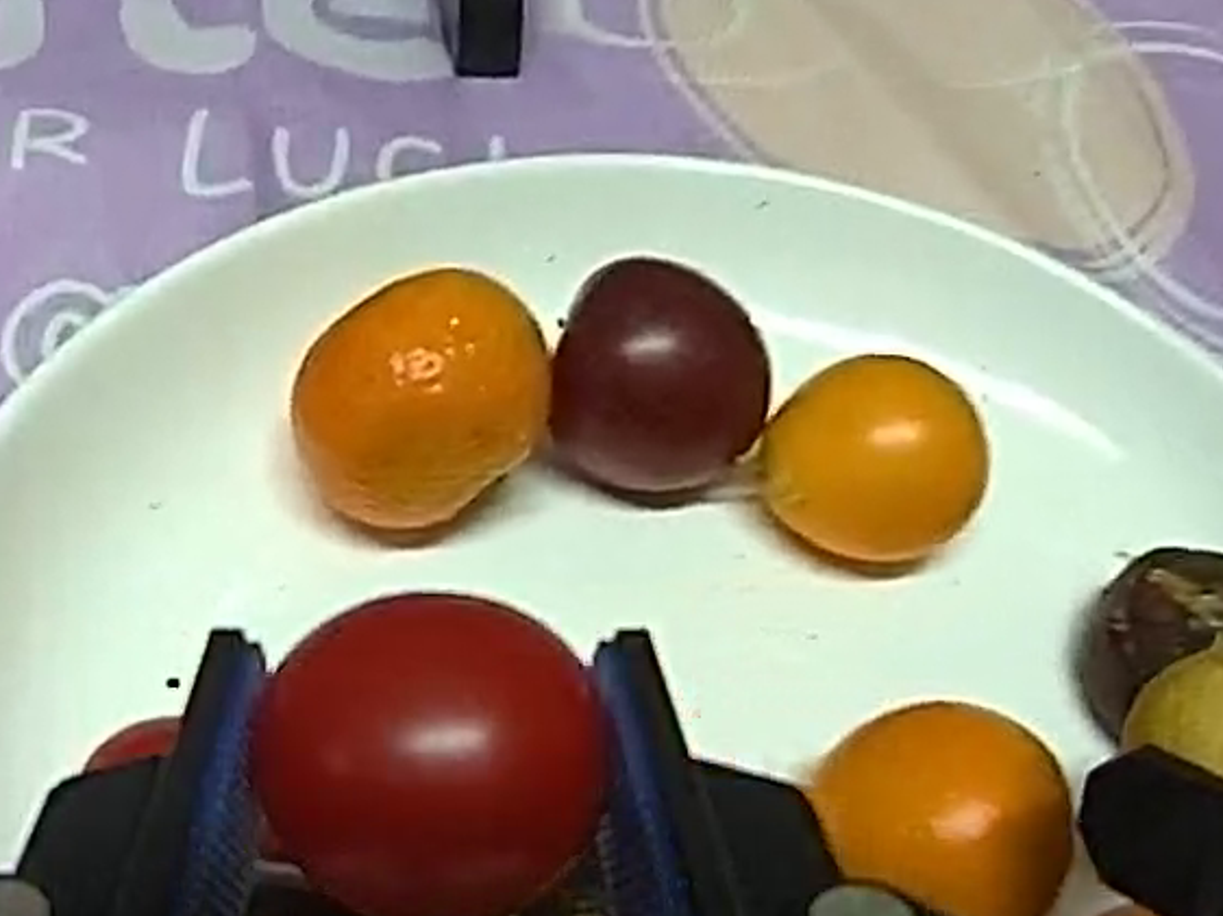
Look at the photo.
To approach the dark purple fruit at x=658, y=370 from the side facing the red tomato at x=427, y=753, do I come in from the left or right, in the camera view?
left
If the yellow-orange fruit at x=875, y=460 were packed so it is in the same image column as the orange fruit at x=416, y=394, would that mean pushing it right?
no
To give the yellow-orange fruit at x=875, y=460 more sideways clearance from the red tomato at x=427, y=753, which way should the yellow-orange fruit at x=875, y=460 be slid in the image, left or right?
right
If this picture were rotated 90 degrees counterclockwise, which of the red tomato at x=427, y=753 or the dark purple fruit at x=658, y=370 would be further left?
the dark purple fruit
